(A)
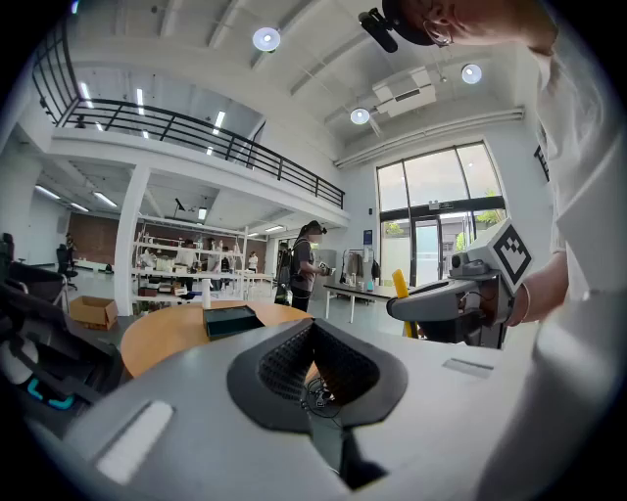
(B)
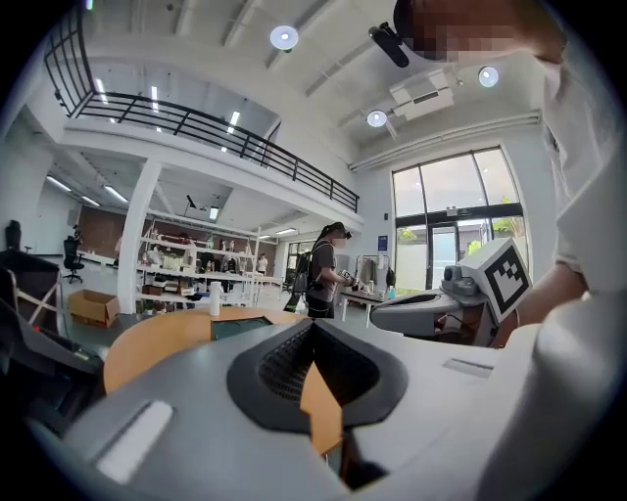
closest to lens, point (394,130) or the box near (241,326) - The box near (241,326)
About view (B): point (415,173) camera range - 3.86 m
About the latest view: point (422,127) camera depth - 3.08 m
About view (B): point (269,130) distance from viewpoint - 3.84 m
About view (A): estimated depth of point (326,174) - 4.67 m
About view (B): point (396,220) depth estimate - 4.15 m
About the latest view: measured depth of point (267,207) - 3.89 m
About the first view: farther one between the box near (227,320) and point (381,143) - Point (381,143)
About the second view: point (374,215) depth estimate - 4.47 m
